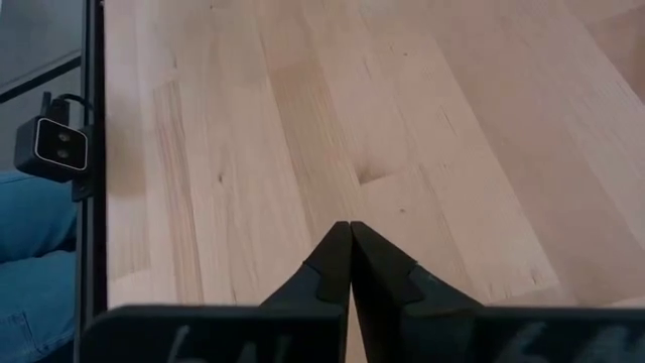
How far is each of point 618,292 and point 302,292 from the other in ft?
0.705

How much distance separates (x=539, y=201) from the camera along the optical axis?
20.7 cm

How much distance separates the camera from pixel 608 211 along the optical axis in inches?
7.70

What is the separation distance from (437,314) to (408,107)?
21.8 centimetres

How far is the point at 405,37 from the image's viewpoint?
27.1 cm

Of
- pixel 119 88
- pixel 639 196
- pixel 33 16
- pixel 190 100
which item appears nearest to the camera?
pixel 639 196

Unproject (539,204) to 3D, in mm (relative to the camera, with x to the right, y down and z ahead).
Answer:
(141, 14, 207)

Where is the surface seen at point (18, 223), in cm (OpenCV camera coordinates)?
(-59.3, 8.2, 63.5)

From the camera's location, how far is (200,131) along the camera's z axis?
0.301 meters

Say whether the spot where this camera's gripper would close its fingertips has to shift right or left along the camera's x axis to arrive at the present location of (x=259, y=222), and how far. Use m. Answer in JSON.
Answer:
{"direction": "left", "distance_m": 0.058}

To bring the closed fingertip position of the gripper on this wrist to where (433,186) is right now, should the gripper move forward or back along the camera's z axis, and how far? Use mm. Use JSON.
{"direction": "forward", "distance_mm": 119}

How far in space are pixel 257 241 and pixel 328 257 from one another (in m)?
0.183

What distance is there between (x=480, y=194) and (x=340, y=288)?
18.7 cm

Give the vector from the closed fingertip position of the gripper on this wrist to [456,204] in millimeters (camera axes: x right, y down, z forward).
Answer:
(82, -3, 112)

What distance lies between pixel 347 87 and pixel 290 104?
0.051 metres

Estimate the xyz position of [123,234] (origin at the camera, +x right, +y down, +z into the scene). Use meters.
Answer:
(-0.177, 0.047, 0.291)

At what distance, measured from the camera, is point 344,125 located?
0.262 metres

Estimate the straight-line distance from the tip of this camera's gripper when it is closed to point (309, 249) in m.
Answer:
0.134

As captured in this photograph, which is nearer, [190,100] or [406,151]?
[406,151]

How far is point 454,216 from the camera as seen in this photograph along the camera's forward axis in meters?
0.219

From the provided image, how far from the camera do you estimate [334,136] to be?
0.857ft

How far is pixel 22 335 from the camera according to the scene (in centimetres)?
54.2

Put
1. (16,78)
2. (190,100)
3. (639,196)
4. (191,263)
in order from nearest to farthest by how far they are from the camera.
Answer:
(639,196), (191,263), (190,100), (16,78)

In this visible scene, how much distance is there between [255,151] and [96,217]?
169mm

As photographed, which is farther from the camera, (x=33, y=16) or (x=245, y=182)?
(x=33, y=16)

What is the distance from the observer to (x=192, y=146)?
298 mm

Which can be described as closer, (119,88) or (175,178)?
(175,178)
